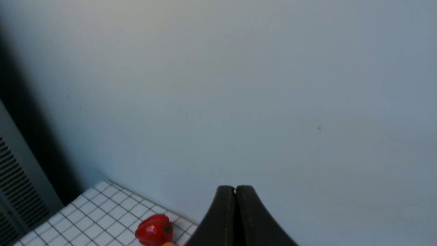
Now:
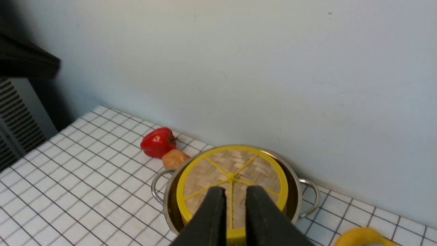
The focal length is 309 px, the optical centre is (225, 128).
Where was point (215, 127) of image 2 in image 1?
hidden
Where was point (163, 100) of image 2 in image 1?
[161, 185]
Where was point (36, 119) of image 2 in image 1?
[39, 193]
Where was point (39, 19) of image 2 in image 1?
[48, 99]
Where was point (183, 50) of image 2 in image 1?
[178, 144]
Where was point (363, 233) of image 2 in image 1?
out of view
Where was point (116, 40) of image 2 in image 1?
[116, 126]
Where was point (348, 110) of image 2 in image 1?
[349, 228]
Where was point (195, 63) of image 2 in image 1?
[189, 157]
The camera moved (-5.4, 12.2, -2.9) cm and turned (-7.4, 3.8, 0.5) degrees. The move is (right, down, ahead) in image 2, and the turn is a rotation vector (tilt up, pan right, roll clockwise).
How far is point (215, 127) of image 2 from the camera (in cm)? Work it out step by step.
Same point in image 1: hidden, so can't triangulate
Depth by eye ≈ 79.3 cm
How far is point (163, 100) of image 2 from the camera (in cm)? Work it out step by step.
Same point in image 1: (161, 185)
Lens distortion: small
Corrected for the turn = (161, 185) rotated by (7.4, -3.8, -0.5) degrees = (141, 146)
Shift in y = 146 − 100 = 46 px
Pixels from centre = 146 − 128 = 18 px
Depth = (focal length × move down − pixels from centre × move ahead) / shift = (309 × 12.2 − 18 × (-2.9)) / 46 = (3769.8 − (-52.2)) / 46 = 3822 / 46 = 83.1 cm
